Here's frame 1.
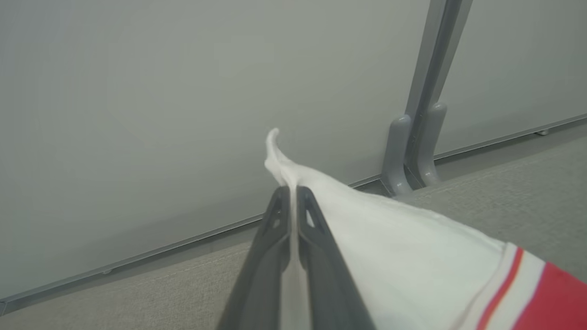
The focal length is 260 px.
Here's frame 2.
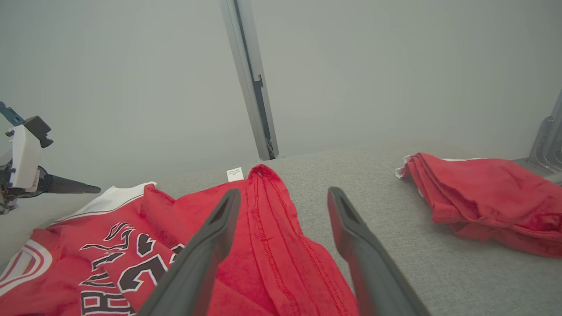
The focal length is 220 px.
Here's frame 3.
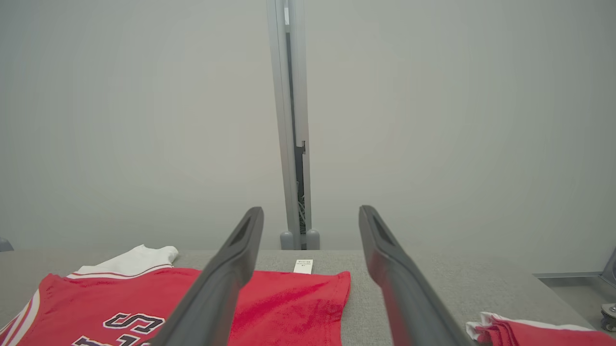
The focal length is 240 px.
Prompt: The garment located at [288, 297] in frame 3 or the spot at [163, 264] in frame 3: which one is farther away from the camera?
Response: spot at [163, 264] in frame 3

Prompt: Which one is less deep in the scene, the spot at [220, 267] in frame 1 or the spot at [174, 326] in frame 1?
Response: spot at [174, 326] in frame 1

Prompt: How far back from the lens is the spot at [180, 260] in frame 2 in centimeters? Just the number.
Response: 6.6

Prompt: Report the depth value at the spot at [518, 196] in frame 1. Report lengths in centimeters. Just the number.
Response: 20.3

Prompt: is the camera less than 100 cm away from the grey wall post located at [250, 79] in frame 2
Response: Yes.

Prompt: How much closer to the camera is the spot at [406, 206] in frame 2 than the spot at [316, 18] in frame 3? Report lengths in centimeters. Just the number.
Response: 24.5

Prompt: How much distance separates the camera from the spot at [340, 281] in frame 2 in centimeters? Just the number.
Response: 17.7

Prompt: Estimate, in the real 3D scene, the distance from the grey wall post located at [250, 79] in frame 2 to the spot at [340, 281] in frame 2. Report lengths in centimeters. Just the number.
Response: 59.4

